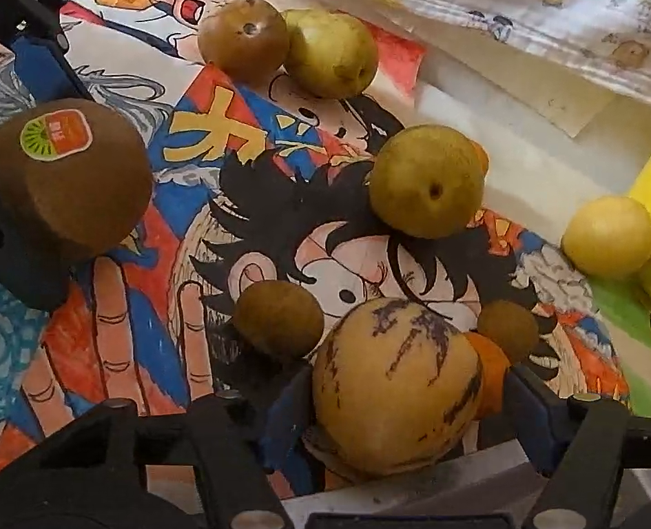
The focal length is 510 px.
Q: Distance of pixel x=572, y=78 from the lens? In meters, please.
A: 0.368
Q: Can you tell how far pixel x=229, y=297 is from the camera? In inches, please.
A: 7.2
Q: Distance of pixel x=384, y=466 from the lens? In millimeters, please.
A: 125
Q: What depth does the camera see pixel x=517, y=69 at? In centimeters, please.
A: 37.2
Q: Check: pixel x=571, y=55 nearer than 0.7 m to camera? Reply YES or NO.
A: YES
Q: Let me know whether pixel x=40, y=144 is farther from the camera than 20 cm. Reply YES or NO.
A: NO
